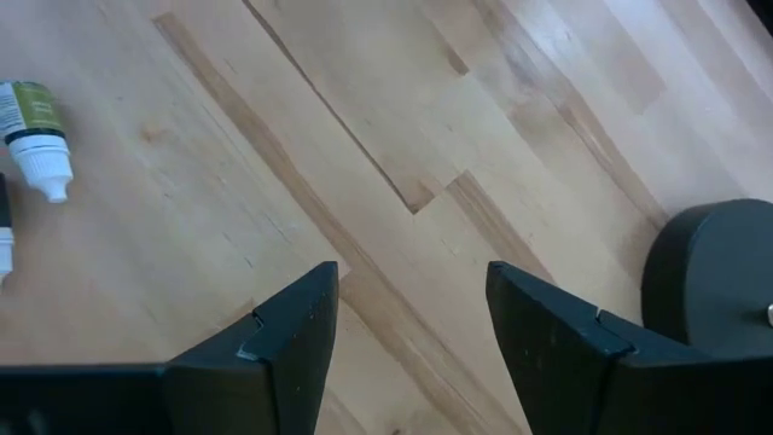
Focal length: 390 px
After a left-right flip of the picture, where would the lamp at pixel (713, 284) sit relative to the white cap at pixel (47, 167): right or left?
=> left
If the gripper pulled the white cap at pixel (47, 167) sideways toward itself, which way would the white cap at pixel (47, 167) slide, left or right, from the camera's view?
=> right
Which of the white cap at pixel (47, 167) or the lamp at pixel (713, 284) leaves more empty space between itself and the top of the image?
=> the lamp
